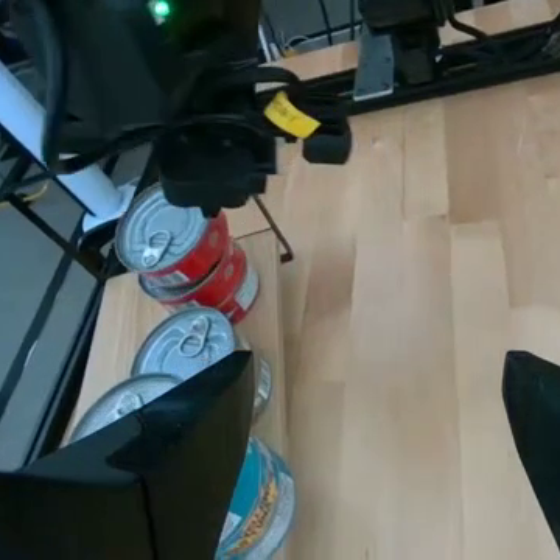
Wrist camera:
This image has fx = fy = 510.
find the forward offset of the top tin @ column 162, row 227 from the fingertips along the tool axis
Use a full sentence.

The forward offset of the top tin @ column 162, row 227 from the gripper's fingertips along the tool axis is 28.9 cm.

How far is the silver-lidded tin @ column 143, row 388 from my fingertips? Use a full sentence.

From the fingertips, the distance to the silver-lidded tin @ column 143, row 388 comes to 20.9 cm.

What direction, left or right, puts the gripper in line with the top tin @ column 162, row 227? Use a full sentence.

In this image, the top tin @ column 162, row 227 sits on the gripper's left.

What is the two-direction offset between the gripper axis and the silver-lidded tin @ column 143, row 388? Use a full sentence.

Aligning the claw with the silver-lidded tin @ column 143, row 388 in gripper coordinates takes 11.8 cm to the left and 9.4 cm down.

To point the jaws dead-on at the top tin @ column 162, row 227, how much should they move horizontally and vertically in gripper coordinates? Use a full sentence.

In the end effector's frame, pointing the fingers straight at the top tin @ column 162, row 227 calls for a shift of 14.8 cm to the left and 3.8 cm down.

